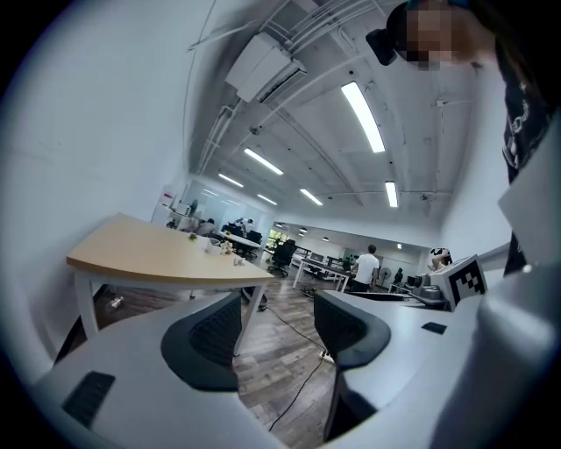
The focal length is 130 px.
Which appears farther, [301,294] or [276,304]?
[301,294]

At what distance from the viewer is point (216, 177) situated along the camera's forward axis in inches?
206.69

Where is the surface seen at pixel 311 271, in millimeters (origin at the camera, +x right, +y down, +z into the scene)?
(1350, 1862, 5345)

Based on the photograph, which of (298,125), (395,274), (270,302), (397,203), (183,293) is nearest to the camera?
(183,293)

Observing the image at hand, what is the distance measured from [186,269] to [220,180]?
573.4 centimetres

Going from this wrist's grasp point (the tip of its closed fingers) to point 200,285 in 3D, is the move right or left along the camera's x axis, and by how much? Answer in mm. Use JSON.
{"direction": "left", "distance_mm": 347}

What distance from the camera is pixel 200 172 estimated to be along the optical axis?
4833 mm

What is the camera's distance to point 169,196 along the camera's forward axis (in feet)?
7.58

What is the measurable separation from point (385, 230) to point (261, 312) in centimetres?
494.5

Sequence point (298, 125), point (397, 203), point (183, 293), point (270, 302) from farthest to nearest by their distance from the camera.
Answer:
point (397, 203), point (298, 125), point (270, 302), point (183, 293)

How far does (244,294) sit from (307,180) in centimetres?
471.9

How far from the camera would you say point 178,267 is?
1.603ft

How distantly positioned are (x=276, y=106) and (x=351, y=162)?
2363 mm

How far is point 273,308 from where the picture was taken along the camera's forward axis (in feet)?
6.18

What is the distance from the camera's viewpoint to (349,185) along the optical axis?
13.238ft

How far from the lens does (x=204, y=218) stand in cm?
499.1

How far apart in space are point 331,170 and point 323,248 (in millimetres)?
3237

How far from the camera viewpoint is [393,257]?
4.51 meters

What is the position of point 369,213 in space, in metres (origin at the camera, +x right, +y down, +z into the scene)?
(3.545, -0.540, 4.642)

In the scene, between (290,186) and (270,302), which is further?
(290,186)

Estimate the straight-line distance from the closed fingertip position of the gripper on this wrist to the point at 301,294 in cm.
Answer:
317.7

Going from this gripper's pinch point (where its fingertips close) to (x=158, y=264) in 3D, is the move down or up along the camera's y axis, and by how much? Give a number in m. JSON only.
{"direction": "down", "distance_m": 0.099}

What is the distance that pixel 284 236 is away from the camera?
220.39 inches

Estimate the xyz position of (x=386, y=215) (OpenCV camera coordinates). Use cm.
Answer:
(401.5, -45.0, 421.3)

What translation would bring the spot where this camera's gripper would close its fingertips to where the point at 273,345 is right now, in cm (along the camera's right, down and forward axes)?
(-6.4, 114.2, 97.4)

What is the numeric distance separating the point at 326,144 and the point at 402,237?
4.03 metres

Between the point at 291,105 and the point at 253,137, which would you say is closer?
the point at 291,105
